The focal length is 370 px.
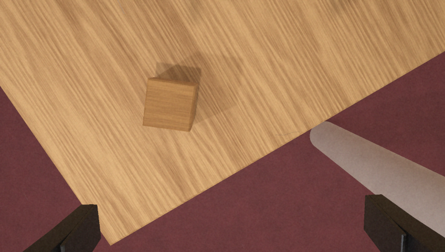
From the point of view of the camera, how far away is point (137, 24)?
13.11 inches

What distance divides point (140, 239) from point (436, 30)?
1.09m

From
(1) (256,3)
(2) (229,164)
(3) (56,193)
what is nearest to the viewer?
(1) (256,3)

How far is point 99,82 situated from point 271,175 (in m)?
0.91

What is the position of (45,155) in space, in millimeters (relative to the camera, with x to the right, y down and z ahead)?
(-554, 93, 1164)

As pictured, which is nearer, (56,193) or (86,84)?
(86,84)

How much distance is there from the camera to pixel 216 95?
0.34 meters

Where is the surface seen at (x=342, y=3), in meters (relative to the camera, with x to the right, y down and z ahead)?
(0.107, -0.109, 0.333)

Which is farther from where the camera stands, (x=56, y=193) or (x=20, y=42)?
(x=56, y=193)

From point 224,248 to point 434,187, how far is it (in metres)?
0.81

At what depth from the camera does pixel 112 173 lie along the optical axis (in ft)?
1.16

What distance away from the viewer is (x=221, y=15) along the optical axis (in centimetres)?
33.3

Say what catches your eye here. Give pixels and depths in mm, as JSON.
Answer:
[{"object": "block", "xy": [170, 104], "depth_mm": 305}]

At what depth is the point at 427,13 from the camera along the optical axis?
0.34 metres

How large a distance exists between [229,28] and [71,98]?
0.16 meters

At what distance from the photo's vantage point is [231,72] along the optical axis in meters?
0.34

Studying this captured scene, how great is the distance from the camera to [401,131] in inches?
46.03

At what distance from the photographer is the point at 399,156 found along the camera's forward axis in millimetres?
695
